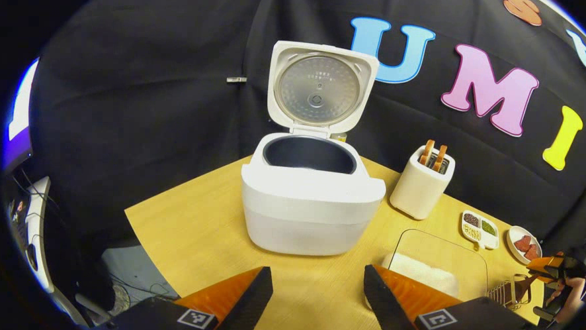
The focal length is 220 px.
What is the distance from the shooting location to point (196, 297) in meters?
0.091

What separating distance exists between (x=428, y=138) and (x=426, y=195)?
0.340 metres

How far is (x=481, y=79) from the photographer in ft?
1.457

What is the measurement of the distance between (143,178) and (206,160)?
356 mm

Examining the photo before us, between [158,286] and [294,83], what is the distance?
48.87 inches

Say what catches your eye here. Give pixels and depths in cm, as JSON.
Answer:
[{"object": "rice cooker", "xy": [312, 196], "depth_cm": 27.1}]

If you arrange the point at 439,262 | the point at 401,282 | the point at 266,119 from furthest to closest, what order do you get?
the point at 266,119
the point at 439,262
the point at 401,282

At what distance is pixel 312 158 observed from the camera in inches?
20.93

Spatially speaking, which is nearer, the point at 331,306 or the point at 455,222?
the point at 331,306

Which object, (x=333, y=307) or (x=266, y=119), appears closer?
(x=333, y=307)

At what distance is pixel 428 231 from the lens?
452 millimetres

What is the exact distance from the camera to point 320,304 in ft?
0.939

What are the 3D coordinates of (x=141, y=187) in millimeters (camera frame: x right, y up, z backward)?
(-711, -105, -798)

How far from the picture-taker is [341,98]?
476mm

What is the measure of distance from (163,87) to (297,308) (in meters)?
0.932

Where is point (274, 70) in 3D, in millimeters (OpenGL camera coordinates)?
(-47, 238, -429)

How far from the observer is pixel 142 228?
379mm

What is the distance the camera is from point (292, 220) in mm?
294
